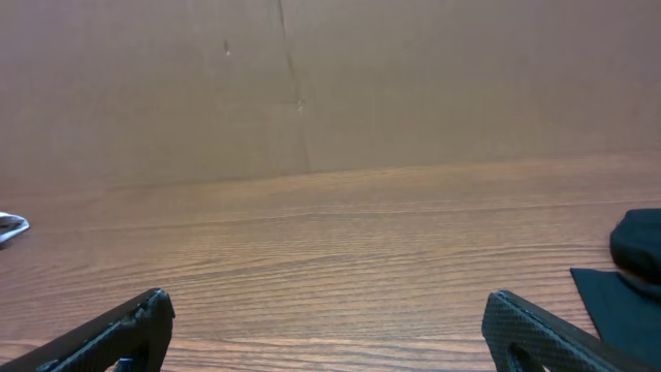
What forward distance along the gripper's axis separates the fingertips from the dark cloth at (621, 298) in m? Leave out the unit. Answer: 0.160
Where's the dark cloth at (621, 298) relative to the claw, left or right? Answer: right
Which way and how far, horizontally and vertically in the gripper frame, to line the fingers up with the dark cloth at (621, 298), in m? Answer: right 0.263, down 0.146
